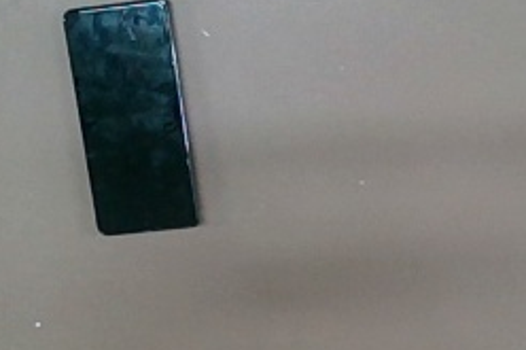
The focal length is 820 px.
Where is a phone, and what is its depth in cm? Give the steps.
Pixel: (124, 54)
Opposite edges: (115, 5), (147, 230)
Size in the image = √((147 − 115)² + (230 − 5)²) = 227 px
Physical size ≈ 15.7 cm
Distance from the camera = focal length × physical size ÷ size in the image = 820 × 15.7 ÷ 227 = 56.7 cm
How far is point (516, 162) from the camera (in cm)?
57.5
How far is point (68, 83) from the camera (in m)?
0.566
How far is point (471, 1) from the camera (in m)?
0.550
